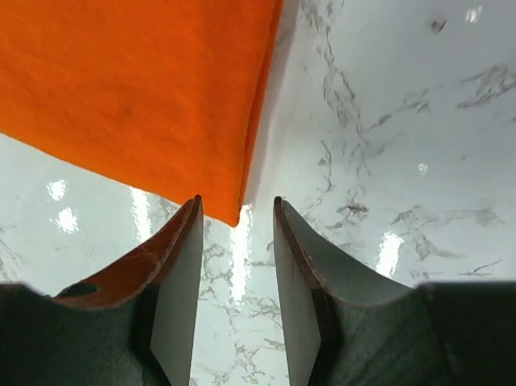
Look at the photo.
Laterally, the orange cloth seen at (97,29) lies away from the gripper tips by 5.5 centimetres to the left.
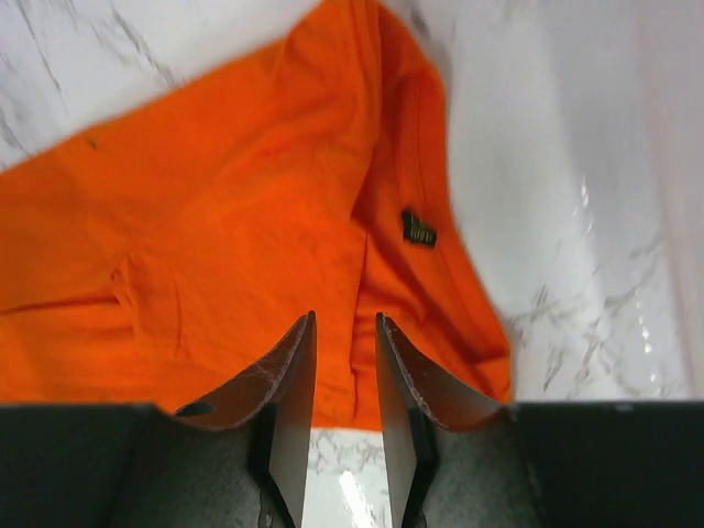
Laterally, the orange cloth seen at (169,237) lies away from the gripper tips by 11.0 centimetres to the left.
